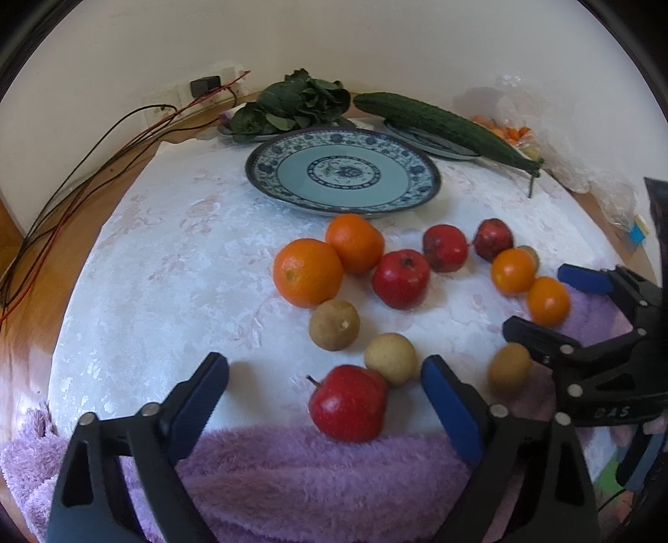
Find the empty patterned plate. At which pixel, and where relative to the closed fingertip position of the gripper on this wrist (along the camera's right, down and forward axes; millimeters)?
(342, 171), offset (17, -141, 91)

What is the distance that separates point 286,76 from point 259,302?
297mm

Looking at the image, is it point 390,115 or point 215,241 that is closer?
point 215,241

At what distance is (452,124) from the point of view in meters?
0.24

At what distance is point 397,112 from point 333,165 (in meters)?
0.16

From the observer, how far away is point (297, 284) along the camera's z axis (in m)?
0.12

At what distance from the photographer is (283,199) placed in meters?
0.16

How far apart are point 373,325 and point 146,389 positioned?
0.13 m

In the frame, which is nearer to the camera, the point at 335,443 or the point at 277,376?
the point at 335,443

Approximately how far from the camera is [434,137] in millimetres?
306

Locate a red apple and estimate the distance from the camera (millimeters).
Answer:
[349,402], 83 millimeters

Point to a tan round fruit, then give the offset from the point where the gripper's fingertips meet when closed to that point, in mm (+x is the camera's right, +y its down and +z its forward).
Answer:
(391, 359), offset (29, -3, -28)

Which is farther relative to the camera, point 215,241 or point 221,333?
point 215,241

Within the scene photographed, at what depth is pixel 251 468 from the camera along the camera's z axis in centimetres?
8.5

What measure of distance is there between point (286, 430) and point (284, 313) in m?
0.06

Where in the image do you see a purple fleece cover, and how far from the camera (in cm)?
[313, 480], 8.2 cm

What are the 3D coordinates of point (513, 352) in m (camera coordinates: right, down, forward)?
(0.094, 0.034, 0.098)

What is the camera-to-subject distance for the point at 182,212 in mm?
192

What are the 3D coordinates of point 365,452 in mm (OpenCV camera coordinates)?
(18, 71, 92)

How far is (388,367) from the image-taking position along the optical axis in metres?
0.10

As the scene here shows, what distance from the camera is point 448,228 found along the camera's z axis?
0.14 metres
